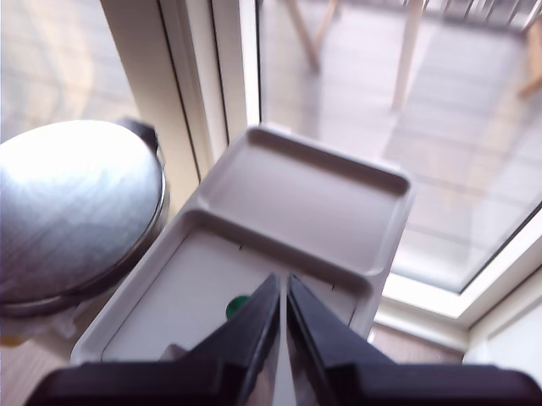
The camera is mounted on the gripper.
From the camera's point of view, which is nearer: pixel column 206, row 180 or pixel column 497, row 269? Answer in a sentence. Comparing how far pixel column 206, row 180 and pixel column 497, row 269 are from the camera, the nearer is pixel column 206, row 180.
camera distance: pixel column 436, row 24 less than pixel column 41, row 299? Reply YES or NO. NO
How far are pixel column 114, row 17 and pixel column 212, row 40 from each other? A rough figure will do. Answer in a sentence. Pixel column 114, row 17 and pixel column 212, row 40 are 15 cm apart.
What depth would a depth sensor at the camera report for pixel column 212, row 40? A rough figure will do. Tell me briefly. The depth at pixel column 212, row 40 is 59 cm.
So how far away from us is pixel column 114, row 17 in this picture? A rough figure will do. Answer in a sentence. The camera is separated from pixel column 114, row 17 by 58 cm.
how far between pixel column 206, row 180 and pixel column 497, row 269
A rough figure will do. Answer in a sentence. In the real scene, pixel column 206, row 180 and pixel column 497, row 269 are separated by 75 cm, point to point.
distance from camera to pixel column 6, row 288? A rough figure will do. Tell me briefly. The depth at pixel column 6, row 288 is 44 cm.
